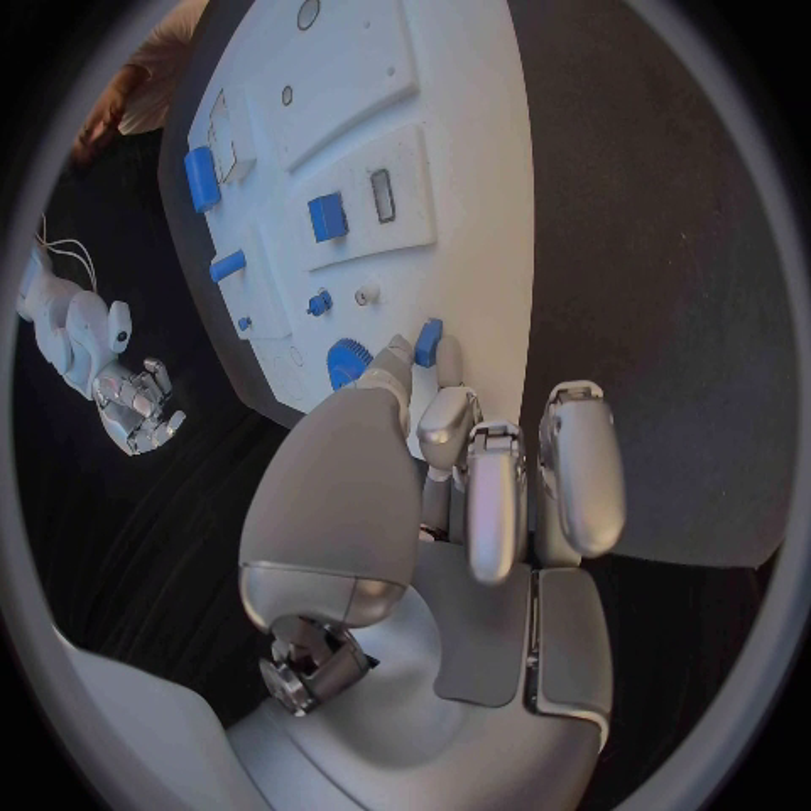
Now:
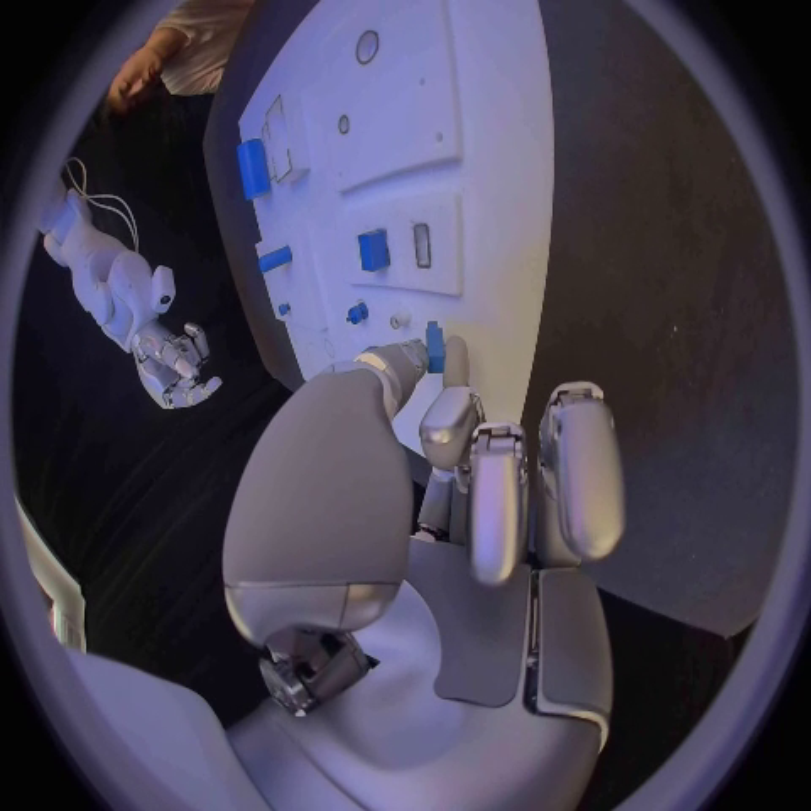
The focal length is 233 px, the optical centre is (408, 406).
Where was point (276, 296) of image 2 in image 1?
[234, 311]
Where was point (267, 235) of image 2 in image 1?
[221, 246]
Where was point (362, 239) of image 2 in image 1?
[312, 205]
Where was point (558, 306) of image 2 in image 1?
[552, 229]
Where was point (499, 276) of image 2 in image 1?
[477, 208]
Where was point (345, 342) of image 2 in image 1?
[311, 343]
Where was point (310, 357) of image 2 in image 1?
[278, 373]
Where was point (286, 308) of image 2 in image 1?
[246, 322]
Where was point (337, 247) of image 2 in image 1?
[290, 233]
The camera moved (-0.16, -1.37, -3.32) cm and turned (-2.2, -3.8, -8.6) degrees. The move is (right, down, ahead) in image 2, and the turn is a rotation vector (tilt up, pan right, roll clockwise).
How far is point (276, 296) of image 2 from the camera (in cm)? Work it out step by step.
In image 1: (234, 311)
Lens distortion: too large to triangulate
Depth by eye ≈ 29.4 cm
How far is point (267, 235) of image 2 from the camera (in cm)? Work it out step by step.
In image 1: (221, 246)
Lens distortion: too large to triangulate
Depth by eye ≈ 24.7 cm
